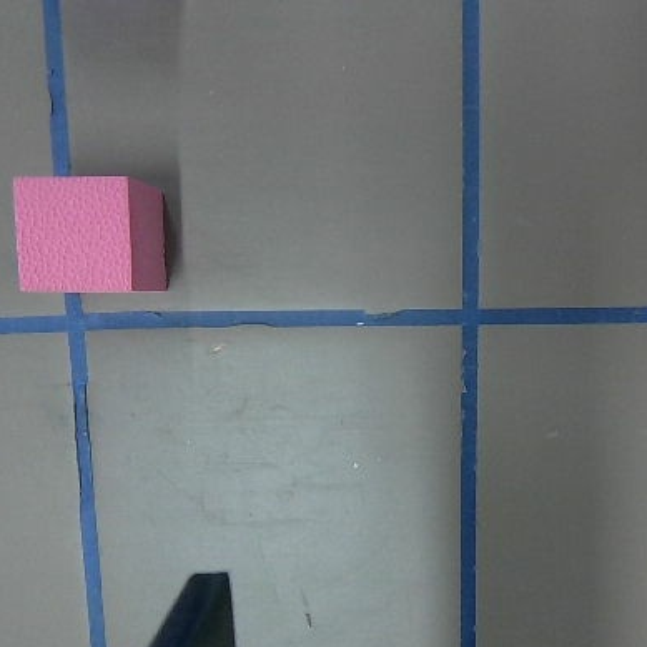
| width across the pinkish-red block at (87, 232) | 0.075 metres |
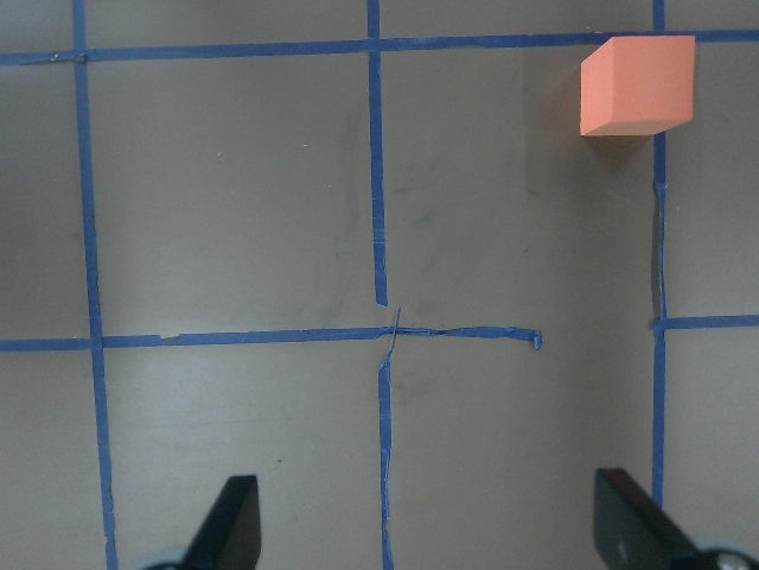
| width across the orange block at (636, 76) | 0.082 metres |
